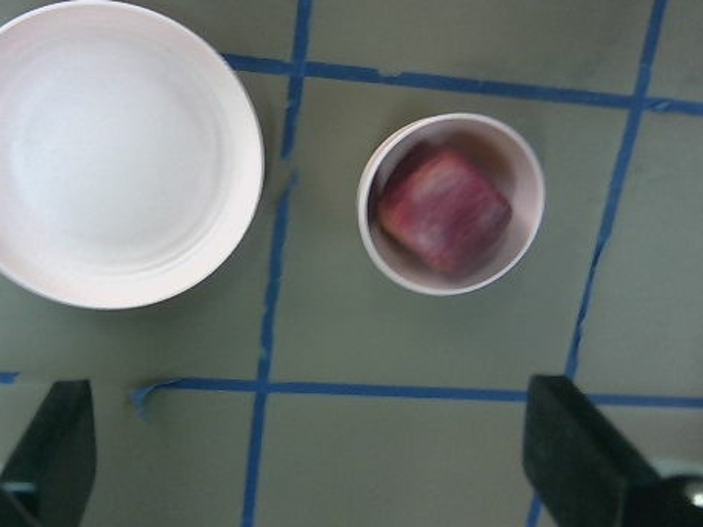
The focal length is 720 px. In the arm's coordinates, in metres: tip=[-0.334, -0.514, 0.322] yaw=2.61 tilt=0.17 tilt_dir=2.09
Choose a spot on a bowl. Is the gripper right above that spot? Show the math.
Bowl: at (491, 143)
Going straight down, the gripper lands at: (211, 141)
Offset right in the image ≈ 0.181 m
Offset up in the image ≈ -0.005 m
Image right, in the arm's axes = (cos(yaw), sin(yaw)) = (cos(2.61), sin(2.61)) = (-0.862, 0.507)
Image up, in the arm's axes = (-sin(yaw), cos(yaw)) = (-0.507, -0.862)
Move = offset right * image right + offset up * image up = 0.181 * (-0.862, 0.507) + (-0.005) * (-0.507, -0.862) = (-0.153, 0.096) m
New position = tip + move = (-0.334, -0.514) + (-0.153, 0.096) = (-0.487, -0.418) m
Length of the move = sqrt((-0.153)^2 + 0.096^2) = 0.181 m
Lined up (within 0.02 m)? 0.181 >= 0.02, so no
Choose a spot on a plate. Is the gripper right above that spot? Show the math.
Plate: at (100, 148)
Going straight down, the gripper lands at: (211, 141)
Offset right in the image ≈ -0.071 m
Offset up in the image ≈ -0.001 m
Image right, in the arm's axes = (cos(yaw), sin(yaw)) = (cos(2.61), sin(2.61)) = (-0.862, 0.507)
Image up, in the arm's axes = (-sin(yaw), cos(yaw)) = (-0.507, -0.862)
Move = offset right * image right + offset up * image up = -0.071 * (-0.862, 0.507) + (-0.001) * (-0.507, -0.862) = (0.062, -0.035) m
New position = tip + move = (-0.334, -0.514) + (0.062, -0.035) = (-0.272, -0.549) m
Length of the move = sqrt(0.062^2 + (-0.035)^2) = 0.071 m
Lined up (within 0.02 m)? 0.071 >= 0.02, so no
